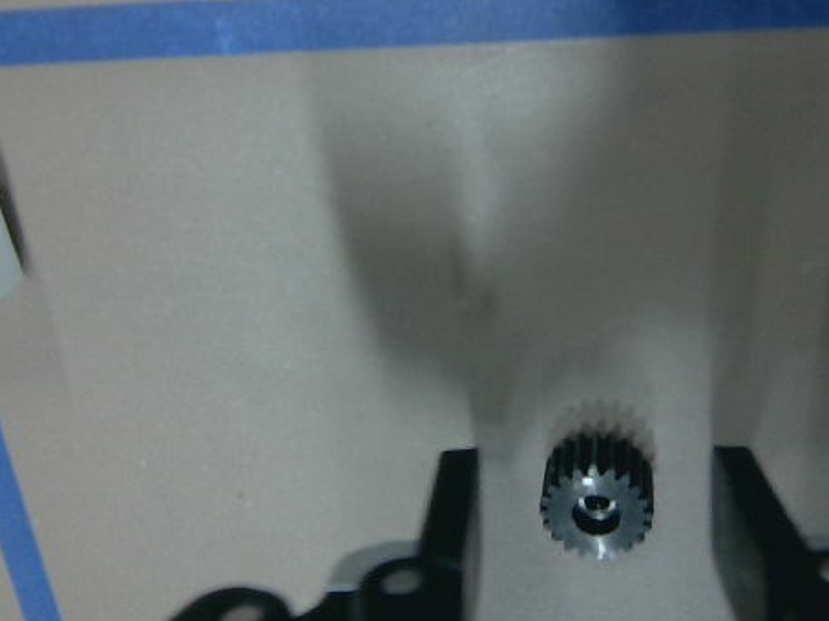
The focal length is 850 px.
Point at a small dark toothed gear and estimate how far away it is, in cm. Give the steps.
Location: (599, 477)
Endpoints: (597, 433), (597, 559)
Apparent span = 559 - 433 = 126 px
Real span ≈ 2.4 cm
Depth = focal length × real span / apparent span = 850 × 2.4 / 126 = 16.2 cm
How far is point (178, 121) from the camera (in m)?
0.153
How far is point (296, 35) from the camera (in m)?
0.146
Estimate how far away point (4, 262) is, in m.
0.161
